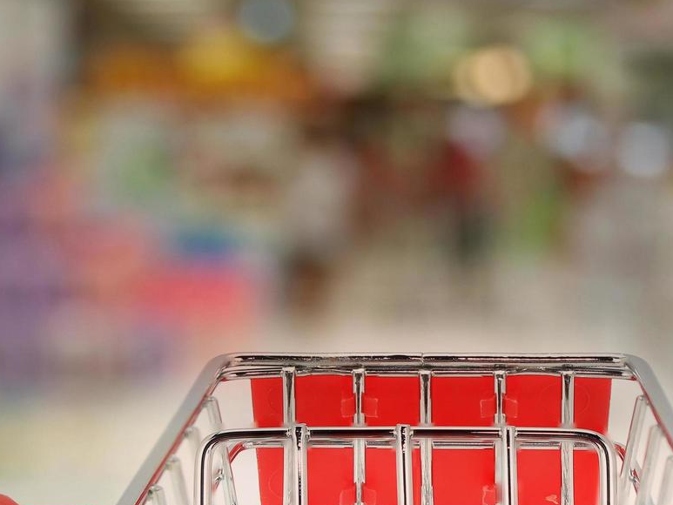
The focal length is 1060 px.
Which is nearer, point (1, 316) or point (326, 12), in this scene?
point (1, 316)

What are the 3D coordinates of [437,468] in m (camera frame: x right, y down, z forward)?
(0.10, 0.21, 1.01)

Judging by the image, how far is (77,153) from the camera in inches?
335

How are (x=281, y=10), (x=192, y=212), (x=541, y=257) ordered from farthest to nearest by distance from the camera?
(x=281, y=10) → (x=541, y=257) → (x=192, y=212)

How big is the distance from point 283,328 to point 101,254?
4675 millimetres

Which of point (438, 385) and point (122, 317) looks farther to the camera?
point (122, 317)

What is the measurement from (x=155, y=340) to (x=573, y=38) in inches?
406

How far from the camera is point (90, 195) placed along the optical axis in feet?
23.8

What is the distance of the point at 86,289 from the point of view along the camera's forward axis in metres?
6.38

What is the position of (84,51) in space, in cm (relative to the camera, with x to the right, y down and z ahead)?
(-274, -220, 1179)

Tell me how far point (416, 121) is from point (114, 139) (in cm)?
600

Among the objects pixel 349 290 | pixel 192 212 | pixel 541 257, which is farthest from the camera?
pixel 541 257

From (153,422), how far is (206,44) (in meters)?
11.5

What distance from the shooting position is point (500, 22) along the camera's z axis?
1329 centimetres

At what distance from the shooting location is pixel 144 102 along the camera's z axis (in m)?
9.62

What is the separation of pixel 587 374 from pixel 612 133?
37.4 ft

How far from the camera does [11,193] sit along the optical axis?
6.55 meters

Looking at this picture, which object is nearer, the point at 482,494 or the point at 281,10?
the point at 482,494

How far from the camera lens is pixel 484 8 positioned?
41.7ft

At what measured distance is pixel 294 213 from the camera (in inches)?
321

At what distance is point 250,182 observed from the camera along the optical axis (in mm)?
9225

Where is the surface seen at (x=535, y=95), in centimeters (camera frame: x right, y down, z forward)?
(259, -206, 1366)

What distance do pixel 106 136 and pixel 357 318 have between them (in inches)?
259
